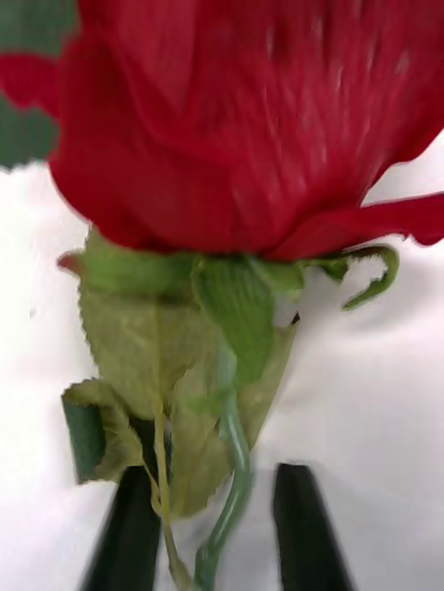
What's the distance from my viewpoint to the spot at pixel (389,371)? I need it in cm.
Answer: It's roughly 10.5 centimetres from the lens.
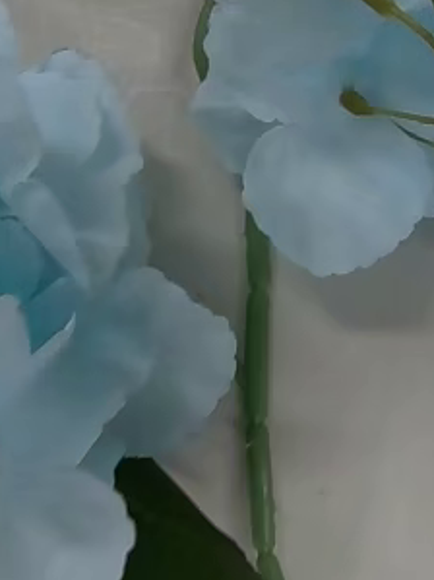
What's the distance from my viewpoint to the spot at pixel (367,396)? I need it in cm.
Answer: It's roughly 19.5 centimetres from the lens.
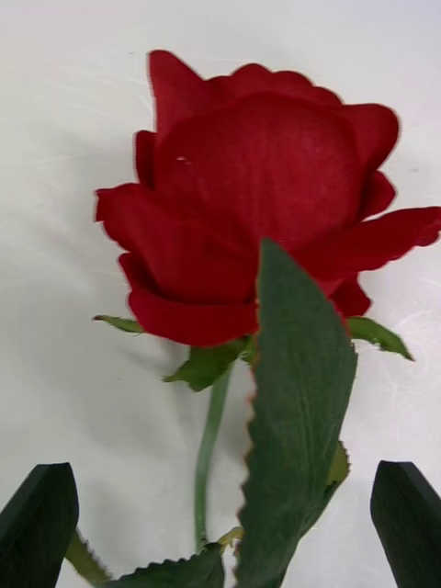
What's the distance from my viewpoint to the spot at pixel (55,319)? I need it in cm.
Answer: It's roughly 13.4 centimetres from the lens.
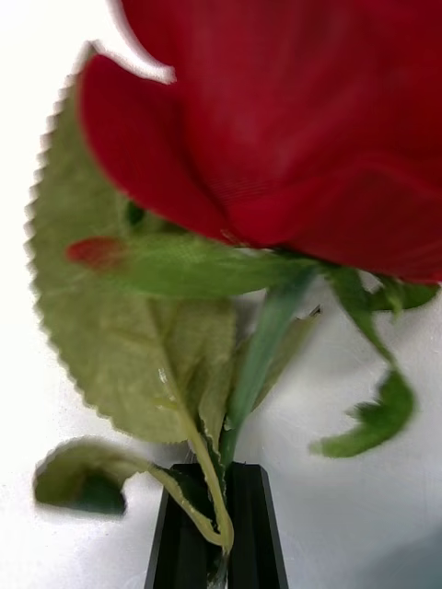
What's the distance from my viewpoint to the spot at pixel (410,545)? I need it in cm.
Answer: It's roughly 10.6 centimetres from the lens.
